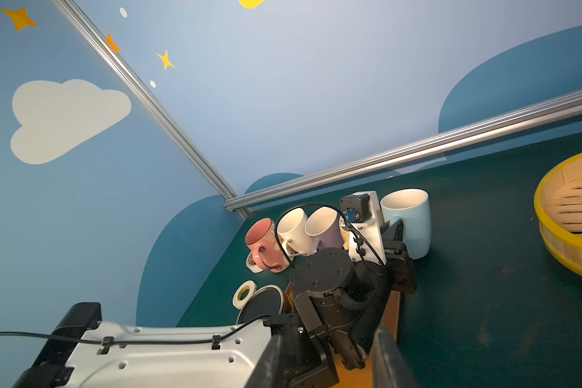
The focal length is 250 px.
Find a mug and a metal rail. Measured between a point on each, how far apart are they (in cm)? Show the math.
Mug: pixel (260, 240), depth ~ 60.1 cm
Metal rail: pixel (411, 153), depth ~ 60.3 cm
Offset across the image ~ 41.2 cm
Depth offset = 60.3 - 60.1 = 0.2 cm
Distance = sqrt(offset across the image**2 + depth offset**2) = sqrt(41.2**2 + 0.2**2) = 41.2 cm
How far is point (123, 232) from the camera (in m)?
0.71
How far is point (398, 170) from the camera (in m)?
0.67
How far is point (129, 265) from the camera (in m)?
0.71
